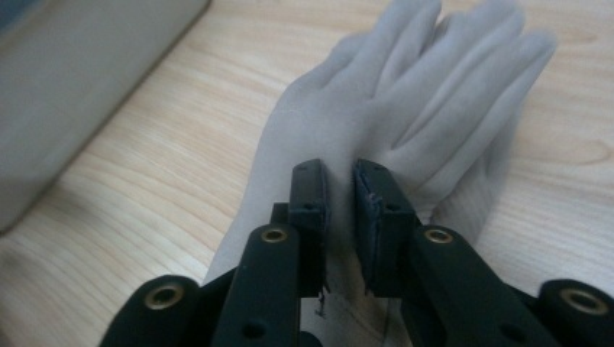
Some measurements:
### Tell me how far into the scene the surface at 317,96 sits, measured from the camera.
roughly 11.7 centimeters

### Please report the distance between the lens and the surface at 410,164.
roughly 10.7 centimeters

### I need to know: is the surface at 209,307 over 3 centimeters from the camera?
yes

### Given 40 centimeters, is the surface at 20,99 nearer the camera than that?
yes

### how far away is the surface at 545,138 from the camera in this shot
roughly 14.0 centimeters

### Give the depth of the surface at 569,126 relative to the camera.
roughly 13.9 centimeters

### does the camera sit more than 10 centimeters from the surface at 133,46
yes

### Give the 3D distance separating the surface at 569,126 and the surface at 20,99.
roughly 27.8 centimeters

